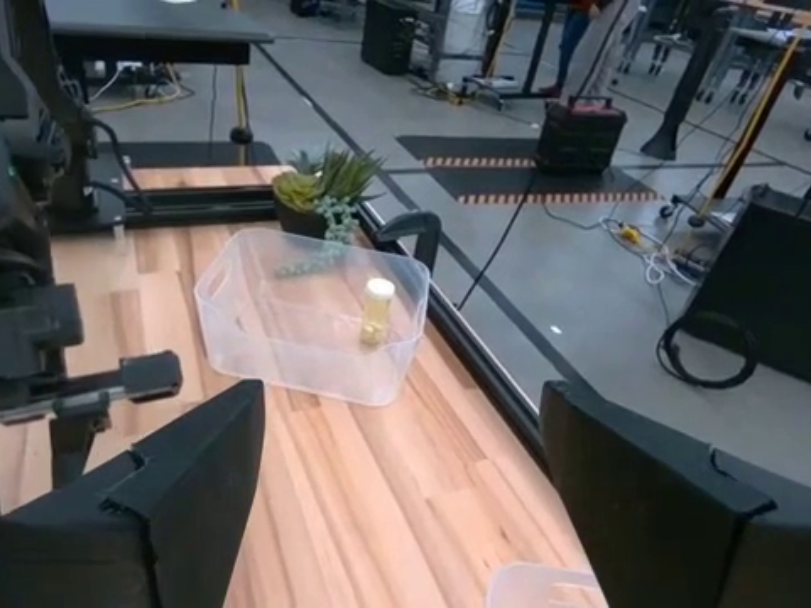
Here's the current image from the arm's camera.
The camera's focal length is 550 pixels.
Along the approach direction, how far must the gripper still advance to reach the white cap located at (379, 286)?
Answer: 0.41m
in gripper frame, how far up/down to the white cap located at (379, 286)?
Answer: down 0.11m
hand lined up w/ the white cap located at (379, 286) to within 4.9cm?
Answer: nope
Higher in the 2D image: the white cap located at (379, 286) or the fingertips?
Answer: the white cap located at (379, 286)
